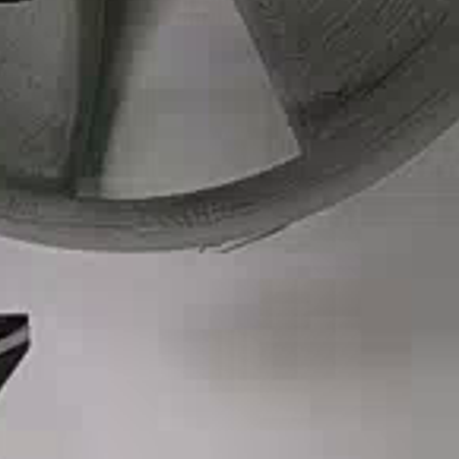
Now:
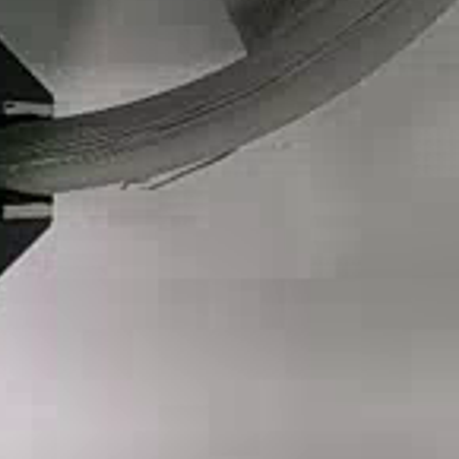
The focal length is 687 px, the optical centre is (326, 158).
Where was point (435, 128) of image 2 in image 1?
out of view
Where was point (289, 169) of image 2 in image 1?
[387, 246]
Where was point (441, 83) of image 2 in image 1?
out of view
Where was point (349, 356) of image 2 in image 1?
out of view
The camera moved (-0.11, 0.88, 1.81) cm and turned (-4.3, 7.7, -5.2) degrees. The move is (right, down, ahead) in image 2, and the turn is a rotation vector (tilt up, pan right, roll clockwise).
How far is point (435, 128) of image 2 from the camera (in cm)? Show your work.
In image 1: out of view, so can't triangulate
Estimated depth: about 20.9 cm
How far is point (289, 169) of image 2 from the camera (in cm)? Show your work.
In image 1: (387, 246)
Lens distortion: small
With the camera's turn undone = (387, 246) rotated by (4.3, -7.7, 5.2) degrees = (289, 195)
Disparity in y = 195 - 169 = 26 px
Pixels from centre = 195 - 158 = 37 px
Depth = (focal length * move down - pixels from centre * move ahead) / disparity = (687 * 0.88 - 37 * 1.81) / 26 = (604.56 - 66.97) / 26 = 537.59 / 26 = 20.7 cm
